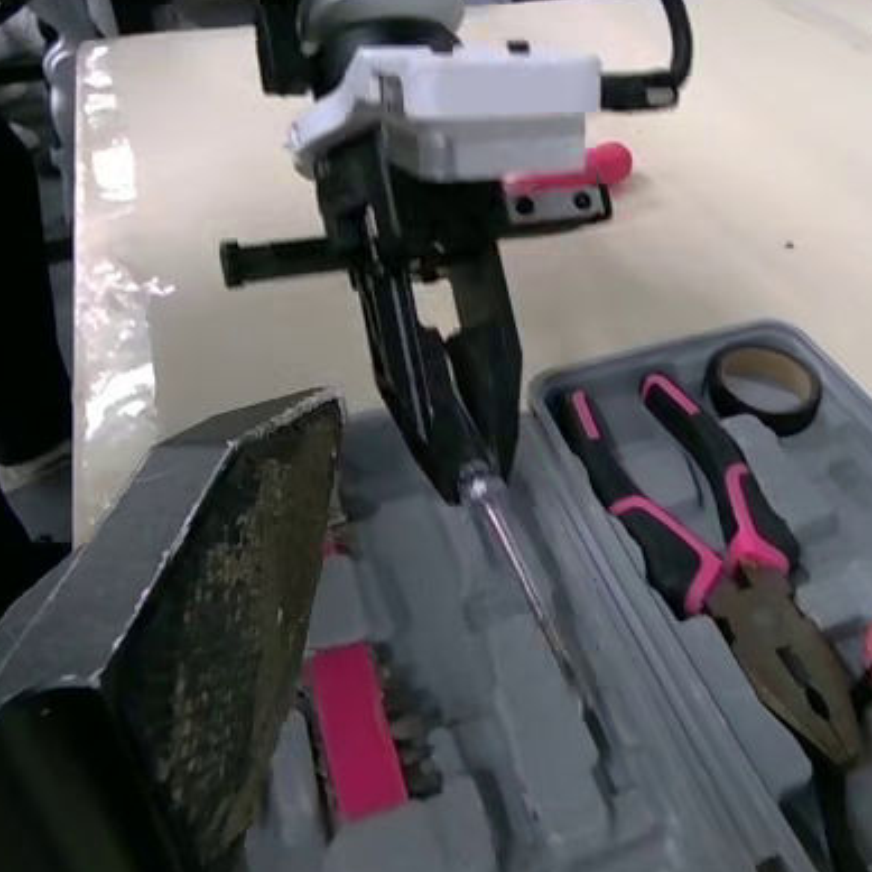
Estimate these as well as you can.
<question>Provide the 3D position vector of the black tape roll in the camera's frame, axes x right, y down, z forward, in cm.</question>
<answer>(8.1, 0.7, 33.3)</answer>
